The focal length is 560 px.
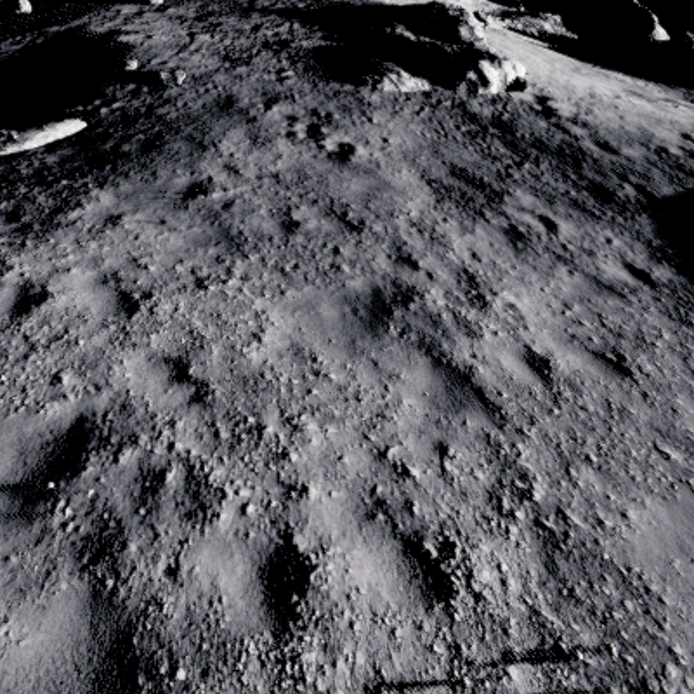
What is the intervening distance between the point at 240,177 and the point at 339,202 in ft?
6.32

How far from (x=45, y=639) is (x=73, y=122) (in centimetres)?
1061

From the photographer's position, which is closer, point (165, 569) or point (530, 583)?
point (165, 569)

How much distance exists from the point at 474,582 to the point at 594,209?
9.74m

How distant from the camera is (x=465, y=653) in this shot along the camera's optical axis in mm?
4004

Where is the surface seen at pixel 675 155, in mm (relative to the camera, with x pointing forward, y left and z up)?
(16166, -8968, 5445)

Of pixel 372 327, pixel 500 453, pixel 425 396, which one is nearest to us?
pixel 500 453

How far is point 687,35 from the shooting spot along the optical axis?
39.6m

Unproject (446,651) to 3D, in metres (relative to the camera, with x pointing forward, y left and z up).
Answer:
(3.97, -0.59, -1.88)

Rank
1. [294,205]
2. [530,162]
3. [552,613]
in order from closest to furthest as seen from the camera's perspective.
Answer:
[552,613] → [294,205] → [530,162]

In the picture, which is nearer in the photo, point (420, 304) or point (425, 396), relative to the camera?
point (425, 396)

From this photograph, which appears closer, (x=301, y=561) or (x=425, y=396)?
(x=301, y=561)

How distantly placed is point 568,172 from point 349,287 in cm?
881

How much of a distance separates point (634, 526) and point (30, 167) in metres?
9.91

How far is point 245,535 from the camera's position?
13.8 feet

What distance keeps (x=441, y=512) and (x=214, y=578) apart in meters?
1.89

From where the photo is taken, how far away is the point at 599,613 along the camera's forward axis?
14.8 ft

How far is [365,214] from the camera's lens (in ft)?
31.2

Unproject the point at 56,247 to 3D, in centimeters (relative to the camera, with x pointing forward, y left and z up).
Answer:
(680, 386, 133)

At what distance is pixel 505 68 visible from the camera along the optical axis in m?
18.7

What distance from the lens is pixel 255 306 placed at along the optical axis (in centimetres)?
668

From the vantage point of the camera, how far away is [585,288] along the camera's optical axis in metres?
8.89

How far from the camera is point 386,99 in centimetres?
1602
